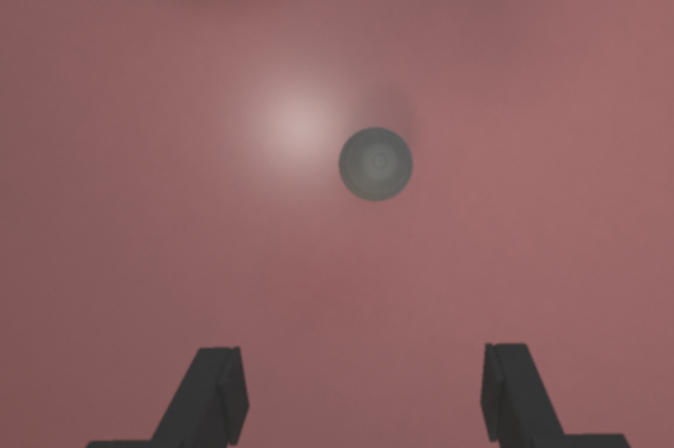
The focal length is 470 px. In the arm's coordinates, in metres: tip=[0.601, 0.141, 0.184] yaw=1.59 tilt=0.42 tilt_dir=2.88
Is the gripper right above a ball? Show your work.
Ball: pixel (375, 164)
Where the gripper would land: (345, 292)
Gap right in the image ≈ 0.013 m
Gap up in the image ≈ 0.069 m
Image right, in the arm's axes = (cos(yaw), sin(yaw)) = (cos(1.59), sin(1.59)) = (-0.019, 1.000)
Image up, in the arm's axes = (-sin(yaw), cos(yaw)) = (-1.000, -0.019)
Move = gap right * image right + gap up * image up = 0.013 * (-0.019, 1.000) + 0.069 * (-1.000, -0.019) = (-0.069, 0.012) m
New position = tip + move = (0.601, 0.141) + (-0.069, 0.012) = (0.532, 0.153) m
Distance to move = sqrt((-0.069)^2 + 0.012^2) = 0.070 m
Lined up (within 0.02 m)? 0.070 >= 0.02, so no
